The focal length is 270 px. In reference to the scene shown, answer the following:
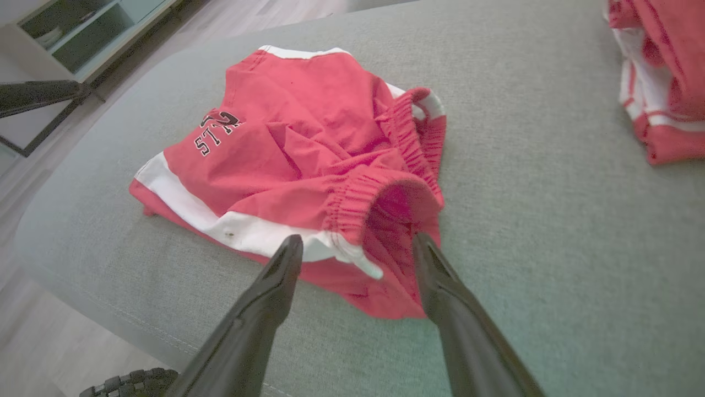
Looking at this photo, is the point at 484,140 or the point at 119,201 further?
the point at 119,201

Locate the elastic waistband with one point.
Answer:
(386,204)

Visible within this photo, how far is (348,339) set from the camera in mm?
173

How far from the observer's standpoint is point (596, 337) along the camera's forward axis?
13.2 cm

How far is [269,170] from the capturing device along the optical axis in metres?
0.208

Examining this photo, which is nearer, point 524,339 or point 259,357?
point 259,357

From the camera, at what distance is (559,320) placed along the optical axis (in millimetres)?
139

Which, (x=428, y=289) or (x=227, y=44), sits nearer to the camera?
(x=428, y=289)

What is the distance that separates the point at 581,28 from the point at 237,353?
1.121 ft

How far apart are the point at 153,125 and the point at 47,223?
20.4 cm

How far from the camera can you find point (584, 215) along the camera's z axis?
0.506 feet

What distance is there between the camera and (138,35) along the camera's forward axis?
67.61 inches

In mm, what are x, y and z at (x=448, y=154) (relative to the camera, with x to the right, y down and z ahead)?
(69, -48, 196)

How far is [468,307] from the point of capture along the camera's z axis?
0.073m

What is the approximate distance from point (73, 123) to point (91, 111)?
0.138m

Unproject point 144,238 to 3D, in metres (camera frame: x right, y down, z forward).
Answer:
(-0.209, 0.018, 0.269)

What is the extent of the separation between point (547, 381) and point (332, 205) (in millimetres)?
136

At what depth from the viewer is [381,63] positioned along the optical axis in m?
0.271
